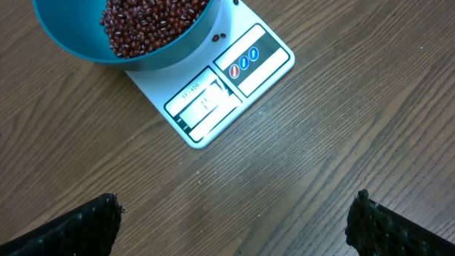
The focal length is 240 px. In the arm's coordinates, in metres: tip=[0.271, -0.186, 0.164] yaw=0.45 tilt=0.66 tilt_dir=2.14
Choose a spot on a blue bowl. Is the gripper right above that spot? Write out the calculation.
Blue bowl: at (69, 7)
Where the gripper would land: (251, 184)
Error right in the picture ≈ -0.172 m
Error up in the picture ≈ 0.168 m
Picture right, in the arm's axes = (cos(yaw), sin(yaw)) = (cos(0.45), sin(0.45)) = (0.900, 0.435)
Picture up, in the arm's axes = (-sin(yaw), cos(yaw)) = (-0.435, 0.900)
Move = error right · picture right + error up · picture up = -0.172 · (0.900, 0.435) + 0.168 · (-0.435, 0.900) = (-0.228, 0.076) m
New position = tip + move = (0.271, -0.186) + (-0.228, 0.076) = (0.043, -0.110) m
Distance to move = √((-0.228)² + 0.076²) = 0.240 m
Lined up (within 0.02 m)? 0.240 ≥ 0.02, so no
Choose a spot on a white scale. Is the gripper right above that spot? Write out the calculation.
White scale: at (203, 90)
Where the gripper would land: (251, 184)
Error right in the picture ≈ -0.051 m
Error up in the picture ≈ 0.099 m
Picture right, in the arm's axes = (cos(yaw), sin(yaw)) = (cos(0.45), sin(0.45)) = (0.900, 0.435)
Picture up, in the arm's axes = (-sin(yaw), cos(yaw)) = (-0.435, 0.900)
Move = error right · picture right + error up · picture up = -0.051 · (0.900, 0.435) + 0.099 · (-0.435, 0.900) = (-0.089, 0.067) m
New position = tip + move = (0.271, -0.186) + (-0.089, 0.067) = (0.182, -0.119) m
Distance to move = √((-0.089)² + 0.067²) = 0.111 m
Lined up (within 0.02 m)? 0.111 ≥ 0.02, so no
